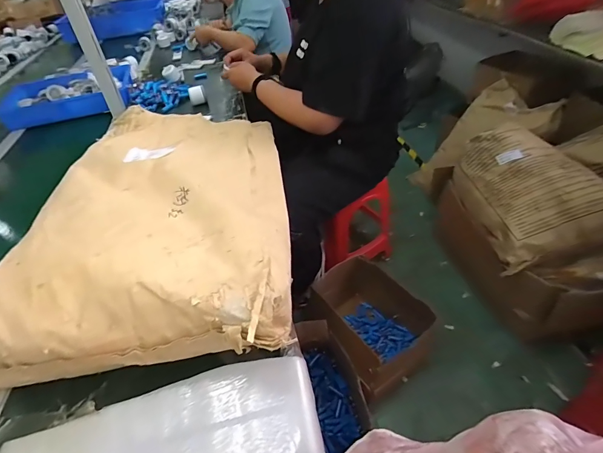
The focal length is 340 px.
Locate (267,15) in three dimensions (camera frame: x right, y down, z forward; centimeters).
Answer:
(-14.4, -89.1, 137.0)

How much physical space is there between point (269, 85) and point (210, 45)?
0.771m

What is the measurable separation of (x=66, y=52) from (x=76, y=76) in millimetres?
1293

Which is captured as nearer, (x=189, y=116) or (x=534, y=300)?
(x=189, y=116)

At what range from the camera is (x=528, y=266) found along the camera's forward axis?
43.15 inches

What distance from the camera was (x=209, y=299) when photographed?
0.405 meters

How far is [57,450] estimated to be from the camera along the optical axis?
0.405 m

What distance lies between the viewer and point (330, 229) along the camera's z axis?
4.095 feet

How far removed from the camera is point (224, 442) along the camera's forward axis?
0.406 meters

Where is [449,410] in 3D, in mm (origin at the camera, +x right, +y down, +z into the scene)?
(465, 582, 1146)

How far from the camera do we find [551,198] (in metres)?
1.069

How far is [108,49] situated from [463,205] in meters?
2.084

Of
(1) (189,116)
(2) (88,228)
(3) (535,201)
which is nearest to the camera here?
(2) (88,228)

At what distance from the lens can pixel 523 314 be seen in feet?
3.927

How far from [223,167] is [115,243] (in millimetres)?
329

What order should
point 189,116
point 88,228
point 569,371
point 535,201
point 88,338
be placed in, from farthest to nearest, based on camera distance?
point 569,371, point 535,201, point 189,116, point 88,228, point 88,338

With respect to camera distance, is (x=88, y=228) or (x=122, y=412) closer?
(x=122, y=412)

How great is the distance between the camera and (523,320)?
4.000 feet

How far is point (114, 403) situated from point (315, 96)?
0.848 m

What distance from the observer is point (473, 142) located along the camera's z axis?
128.3 centimetres

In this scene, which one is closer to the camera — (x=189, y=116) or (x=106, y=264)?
(x=106, y=264)

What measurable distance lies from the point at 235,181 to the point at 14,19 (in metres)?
2.277

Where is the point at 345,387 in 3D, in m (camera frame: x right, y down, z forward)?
(0.127, 0.472, 1.040)
